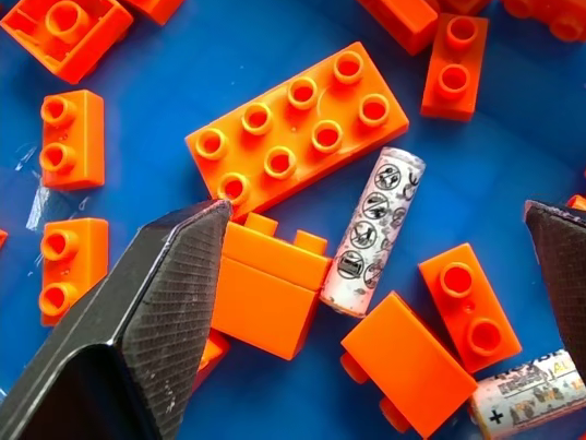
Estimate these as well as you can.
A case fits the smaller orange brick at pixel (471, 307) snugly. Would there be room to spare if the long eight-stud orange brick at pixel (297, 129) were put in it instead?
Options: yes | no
no
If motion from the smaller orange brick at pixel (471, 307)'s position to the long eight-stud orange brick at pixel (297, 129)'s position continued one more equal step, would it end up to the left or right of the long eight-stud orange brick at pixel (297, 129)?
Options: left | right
left
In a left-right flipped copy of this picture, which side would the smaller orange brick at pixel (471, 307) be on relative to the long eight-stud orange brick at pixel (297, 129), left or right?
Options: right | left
left
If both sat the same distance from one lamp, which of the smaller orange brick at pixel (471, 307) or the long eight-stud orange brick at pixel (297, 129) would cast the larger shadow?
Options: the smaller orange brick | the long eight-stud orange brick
the long eight-stud orange brick
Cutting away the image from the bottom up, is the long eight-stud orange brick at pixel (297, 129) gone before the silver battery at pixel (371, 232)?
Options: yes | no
no
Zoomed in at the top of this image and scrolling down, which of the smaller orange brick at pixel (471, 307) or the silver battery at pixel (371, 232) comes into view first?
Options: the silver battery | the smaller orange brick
the silver battery
